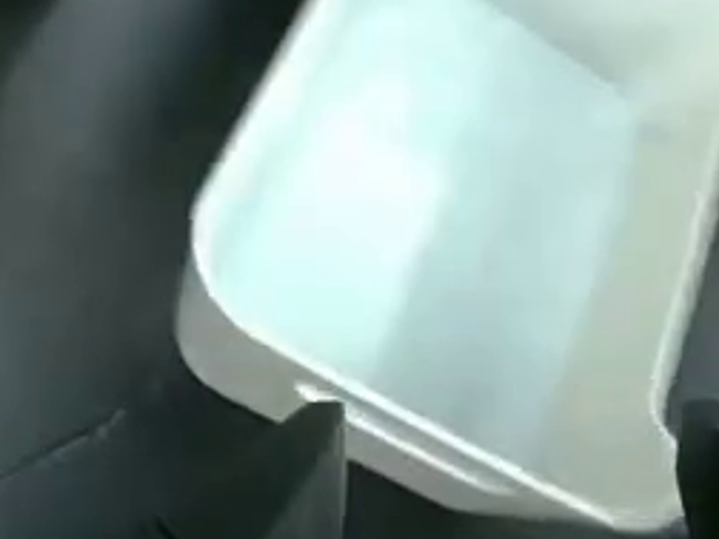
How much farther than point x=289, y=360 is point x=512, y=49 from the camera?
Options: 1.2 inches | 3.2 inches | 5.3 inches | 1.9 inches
5.3 inches
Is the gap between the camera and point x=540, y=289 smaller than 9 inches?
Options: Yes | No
No
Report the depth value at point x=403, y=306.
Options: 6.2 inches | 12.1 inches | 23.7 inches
12.1 inches
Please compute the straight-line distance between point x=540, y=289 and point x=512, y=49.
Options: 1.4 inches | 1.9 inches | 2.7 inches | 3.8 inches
3.8 inches
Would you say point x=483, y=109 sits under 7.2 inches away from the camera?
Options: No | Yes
No
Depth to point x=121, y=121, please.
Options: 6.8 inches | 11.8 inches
11.8 inches
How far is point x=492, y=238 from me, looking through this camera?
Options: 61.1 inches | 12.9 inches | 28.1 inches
12.9 inches
